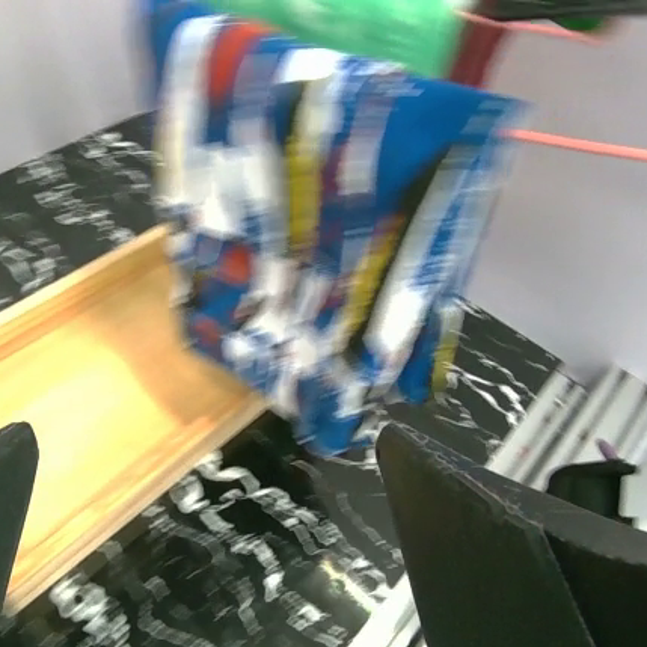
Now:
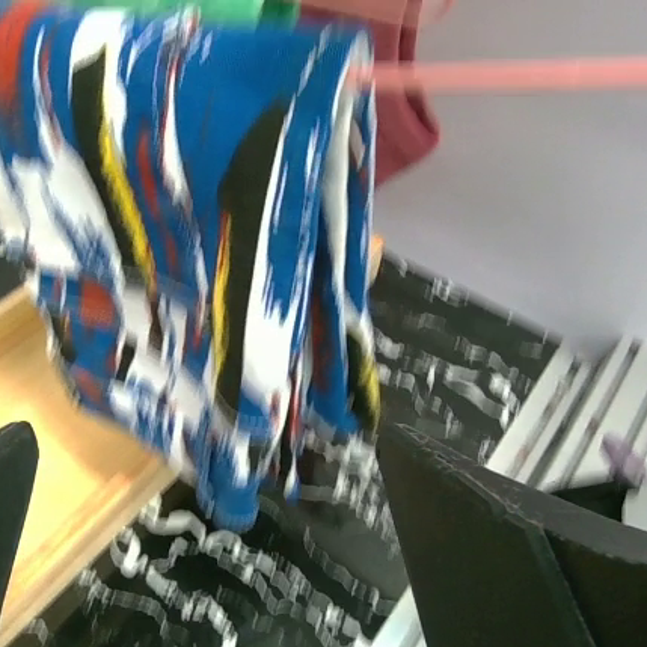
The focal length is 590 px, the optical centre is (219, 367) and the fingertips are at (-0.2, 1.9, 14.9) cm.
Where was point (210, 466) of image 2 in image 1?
[316, 407]
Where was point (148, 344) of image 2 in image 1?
[280, 303]
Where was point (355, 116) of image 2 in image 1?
[508, 162]
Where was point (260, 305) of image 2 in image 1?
[402, 285]
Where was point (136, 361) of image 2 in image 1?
[261, 315]
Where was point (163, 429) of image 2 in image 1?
[269, 373]
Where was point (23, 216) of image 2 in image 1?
[203, 186]
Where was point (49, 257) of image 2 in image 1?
[211, 222]
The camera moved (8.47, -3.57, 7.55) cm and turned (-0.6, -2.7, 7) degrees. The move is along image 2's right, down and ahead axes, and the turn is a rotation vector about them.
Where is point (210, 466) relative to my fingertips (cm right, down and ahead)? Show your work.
In image 1: (316, 407)
Lens distortion: small
Without the rotation = (316, 407) rotated by (0.6, 2.7, -7) degrees = (348, 387)
Shift in x = 348 - 210 = 138 px
Pixels from centre = 348 - 219 = 129 px
Depth = (focal length * move right - pixels from centre * move ahead) / shift = (590 * 8.47 - 129 * 7.55) / 138 = (4997.3 - 973.95) / 138 = 4023.35 / 138 = 29.2 cm
Right of the camera = (x - centre x) * depth / focal length = (210 - 219) * 29.2 / 590 = -0.4 cm
Down from the camera = (y - centre y) * depth / focal length = (466 - 367) * 29.2 / 590 = 4.9 cm
From the fingertips = (right, down, depth) - fingertips = (-0.4, 4.9, 29.2) - (-0.2, 1.9, 14.9) = (-0.2, 3.0, 14.3) cm
If I closed now, would that point be between the fingertips? no
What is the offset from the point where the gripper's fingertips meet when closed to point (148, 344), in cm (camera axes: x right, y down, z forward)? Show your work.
In image 1: (280, 303)
Lens distortion: small
Without the rotation = (280, 303) rotated by (0.6, 2.7, -7) degrees = (300, 288)
Shift in x = 300 - 148 = 152 px
Pixels from centre = 300 - 219 = 81 px
Depth = (focal length * move right - pixels from centre * move ahead) / shift = (590 * 8.47 - 81 * 7.55) / 152 = (4997.3 - 611.55) / 152 = 4385.75 / 152 = 28.9 cm
Right of the camera = (x - centre x) * depth / focal length = (148 - 219) * 28.9 / 590 = -3.5 cm
Down from the camera = (y - centre y) * depth / focal length = (344 - 367) * 28.9 / 590 = -1.1 cm
From the fingertips = (right, down, depth) - fingertips = (-3.5, -1.1, 28.9) - (-0.2, 1.9, 14.9) = (-3.3, -3.0, 14.0) cm
If I closed now, would that point be between the fingertips? no
